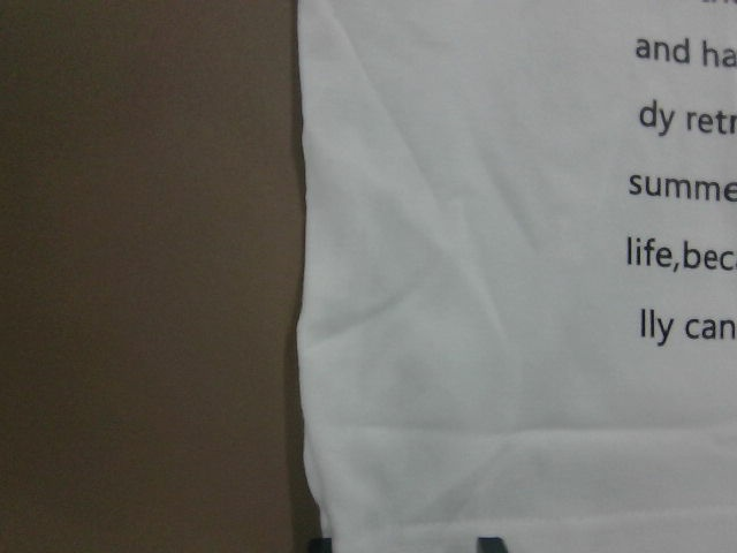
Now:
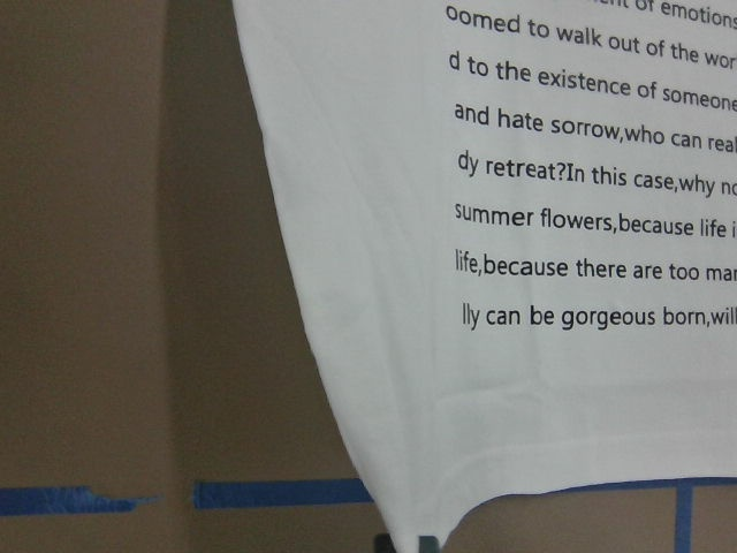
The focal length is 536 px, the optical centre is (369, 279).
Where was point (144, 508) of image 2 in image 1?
out of view
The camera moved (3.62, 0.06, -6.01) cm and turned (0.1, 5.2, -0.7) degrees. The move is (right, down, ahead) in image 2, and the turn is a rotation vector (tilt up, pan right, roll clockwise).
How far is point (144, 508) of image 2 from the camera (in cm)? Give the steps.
Match in image 1: out of view, so can't triangulate
Depth by eye: about 20.4 cm
